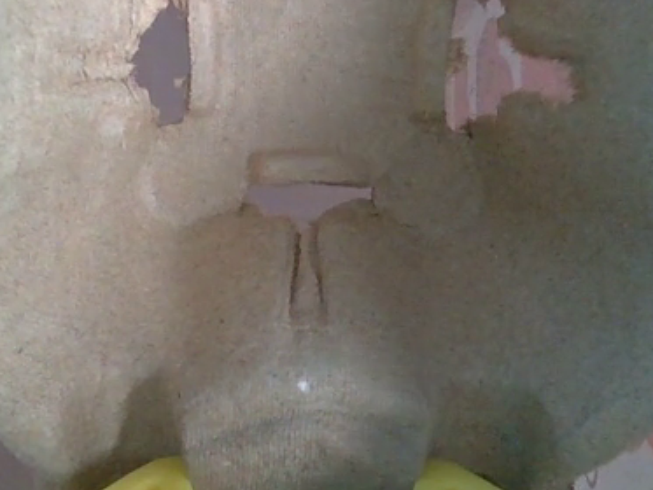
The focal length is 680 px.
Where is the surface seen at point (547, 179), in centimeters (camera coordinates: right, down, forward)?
(2.8, -0.8, 8.9)

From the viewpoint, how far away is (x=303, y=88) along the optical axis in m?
0.101

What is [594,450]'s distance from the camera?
85 millimetres

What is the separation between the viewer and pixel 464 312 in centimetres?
9.3

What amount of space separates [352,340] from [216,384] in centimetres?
1.8

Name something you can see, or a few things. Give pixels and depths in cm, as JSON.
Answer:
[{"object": "brown pulp cup carrier", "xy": [312, 149], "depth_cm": 10.4}]

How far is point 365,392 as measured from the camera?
0.083 m

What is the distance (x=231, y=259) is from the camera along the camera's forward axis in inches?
3.85

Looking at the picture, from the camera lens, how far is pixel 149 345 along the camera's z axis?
3.61 inches

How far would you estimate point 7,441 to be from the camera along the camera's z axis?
0.271 ft

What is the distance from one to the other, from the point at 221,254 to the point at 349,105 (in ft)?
0.095

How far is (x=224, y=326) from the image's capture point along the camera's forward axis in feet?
0.296

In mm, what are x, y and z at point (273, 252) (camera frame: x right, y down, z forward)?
(-8, 1, 96)
